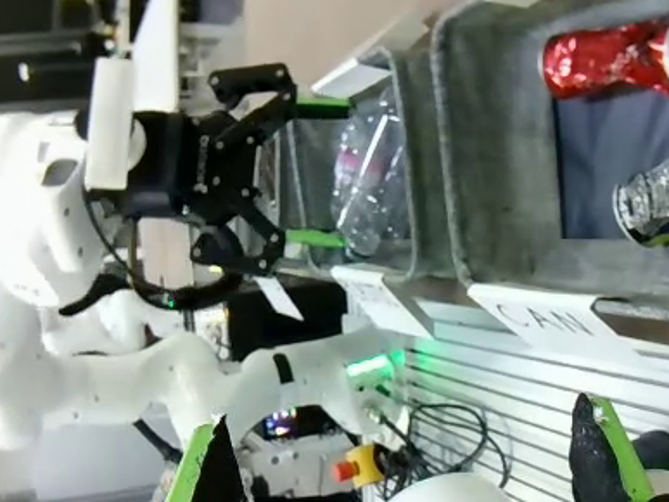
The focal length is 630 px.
Is it the case that the point at (294,63) is closer to the camera than the point at (666,227)?

no

what is distance between the point at (604,431) and the point at (379,277)
Tell me briefly.

Measured in 3D, the distance from the point at (604,431) to the point at (379,277) is 20.0 inches.

What's the depth to the point at (379,277)? Tell me briefly.

The camera is separated from the point at (379,277) by 24.7 inches.

What's the camera's distance to the point at (464,393)? Tell me briefly.

The z-distance from the camera to the point at (464,393) is 35.4 inches.

What's the depth to the point at (25,90)? Tell me briefly.

The estimated depth of the point at (25,90) from the camera is 205.7 inches.

